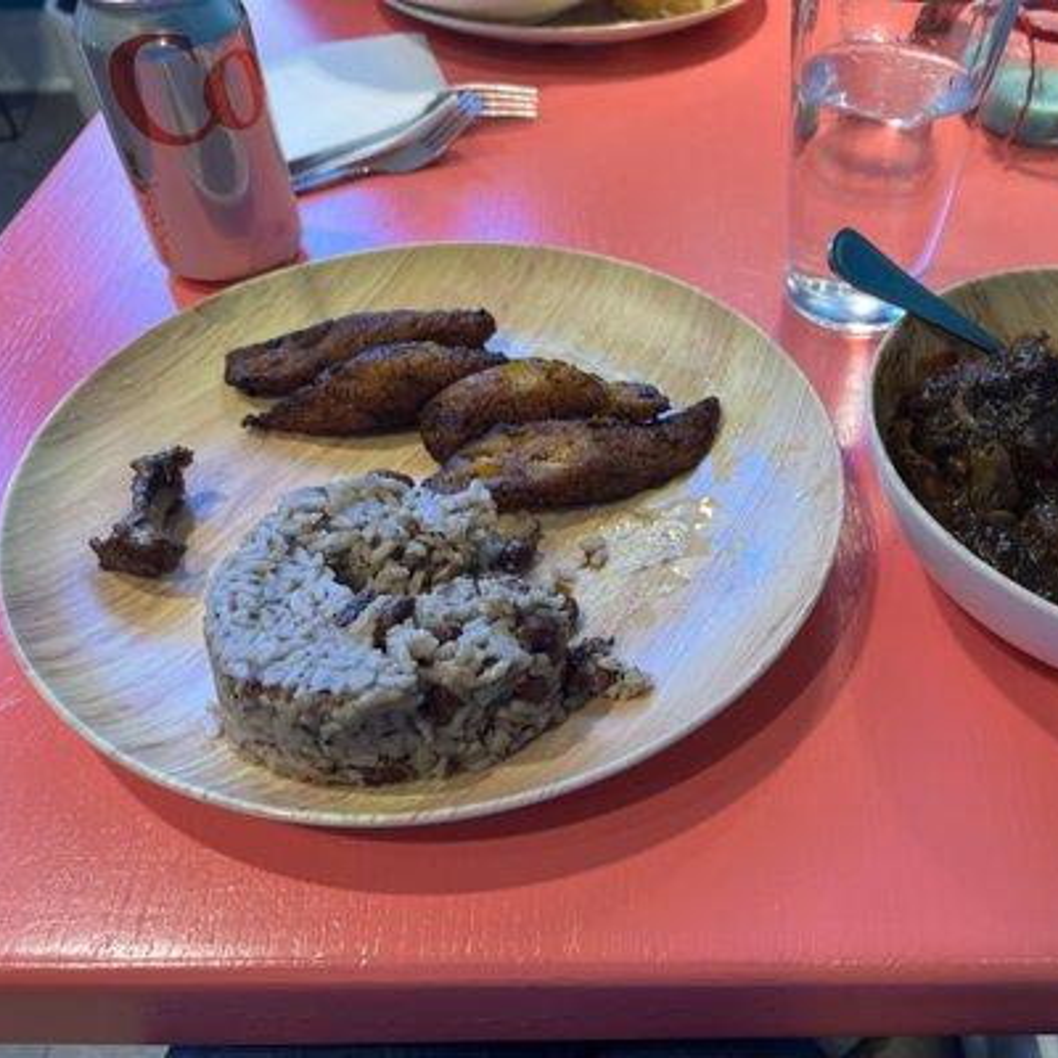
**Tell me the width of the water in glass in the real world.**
Around 6.4cm

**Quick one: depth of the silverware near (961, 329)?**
Around 50.6cm

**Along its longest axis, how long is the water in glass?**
Around 11.1cm

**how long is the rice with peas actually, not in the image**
Around 12.2cm

